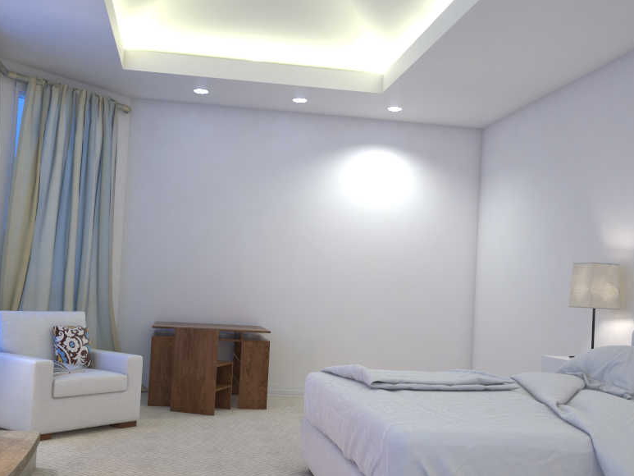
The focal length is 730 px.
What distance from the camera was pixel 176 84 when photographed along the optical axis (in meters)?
5.77

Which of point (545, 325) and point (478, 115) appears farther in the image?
point (478, 115)

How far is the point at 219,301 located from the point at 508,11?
11.1 ft

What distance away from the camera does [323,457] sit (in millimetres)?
3091

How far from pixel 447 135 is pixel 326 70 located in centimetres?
156

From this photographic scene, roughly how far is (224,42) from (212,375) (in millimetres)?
2514

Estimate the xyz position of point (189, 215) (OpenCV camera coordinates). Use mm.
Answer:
(-1101, -195, 6256)

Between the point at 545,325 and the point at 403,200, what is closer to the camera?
the point at 545,325

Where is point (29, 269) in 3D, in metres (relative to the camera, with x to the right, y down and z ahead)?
(-2.16, 0.24, 5.35)

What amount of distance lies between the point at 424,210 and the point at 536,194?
1.22 m

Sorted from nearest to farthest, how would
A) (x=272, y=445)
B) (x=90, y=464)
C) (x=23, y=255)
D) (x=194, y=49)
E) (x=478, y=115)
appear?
(x=90, y=464)
(x=272, y=445)
(x=23, y=255)
(x=194, y=49)
(x=478, y=115)

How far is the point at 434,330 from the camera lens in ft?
21.6

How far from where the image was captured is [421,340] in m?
6.56

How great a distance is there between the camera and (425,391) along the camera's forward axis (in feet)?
9.94

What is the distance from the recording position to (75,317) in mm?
4730

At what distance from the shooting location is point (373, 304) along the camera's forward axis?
256 inches

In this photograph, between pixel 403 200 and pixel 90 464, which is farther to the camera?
pixel 403 200

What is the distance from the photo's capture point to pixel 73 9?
4.27 m

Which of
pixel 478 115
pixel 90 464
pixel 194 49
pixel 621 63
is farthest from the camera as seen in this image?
pixel 478 115

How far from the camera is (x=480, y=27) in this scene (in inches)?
170

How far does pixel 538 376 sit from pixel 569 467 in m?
1.29

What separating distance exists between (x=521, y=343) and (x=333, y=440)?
3.16 meters

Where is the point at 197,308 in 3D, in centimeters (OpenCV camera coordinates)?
(-103, 61, 622)
